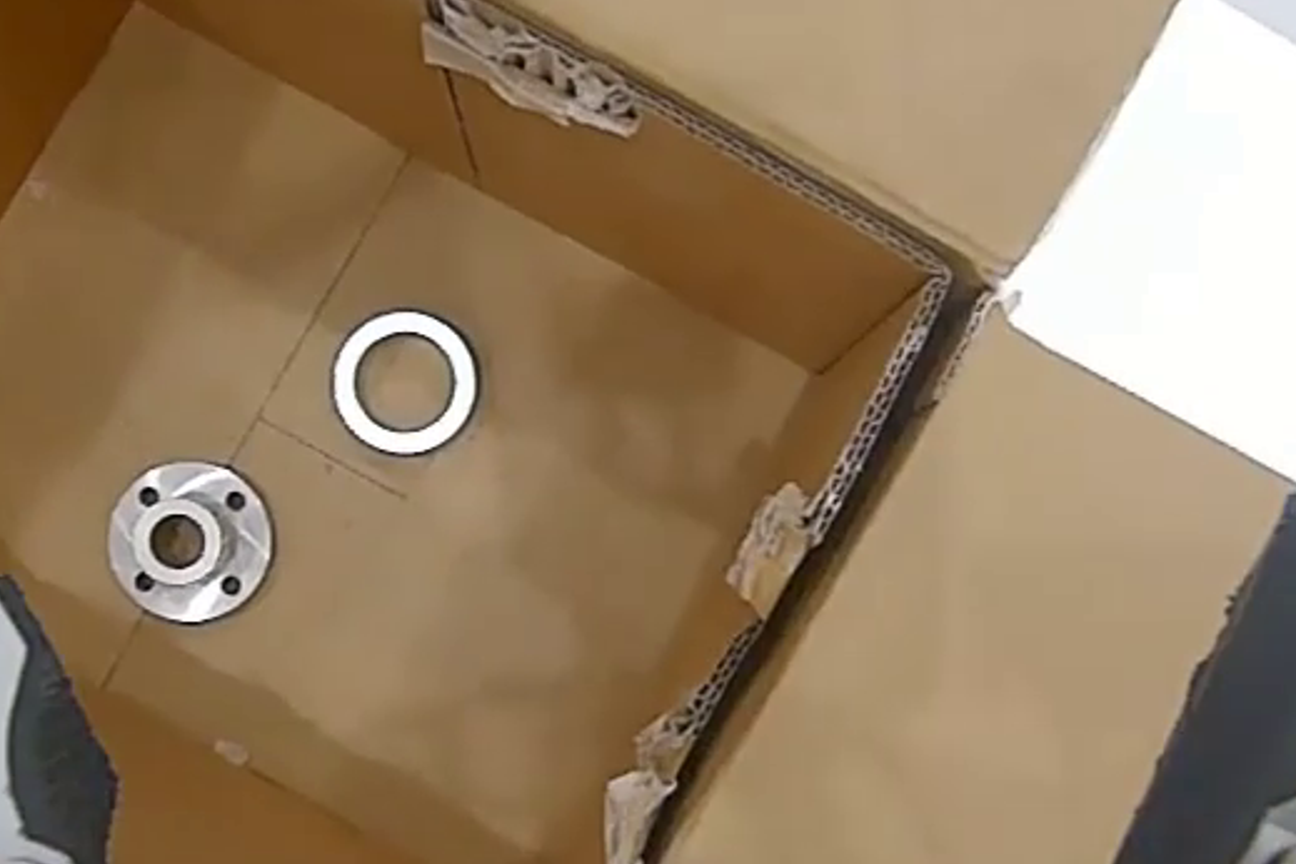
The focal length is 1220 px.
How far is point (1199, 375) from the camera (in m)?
0.46
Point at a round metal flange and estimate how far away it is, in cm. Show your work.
Location: (186, 540)
Opposite edges: (108, 543), (273, 543)
Span in the image = 273 − 108 = 165 px
True span ≈ 5.8 cm
Distance = focal length × true span / span in the image = 1220 × 5.8 / 165 = 42.9 cm
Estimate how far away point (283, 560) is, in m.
0.43
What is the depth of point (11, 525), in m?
0.43
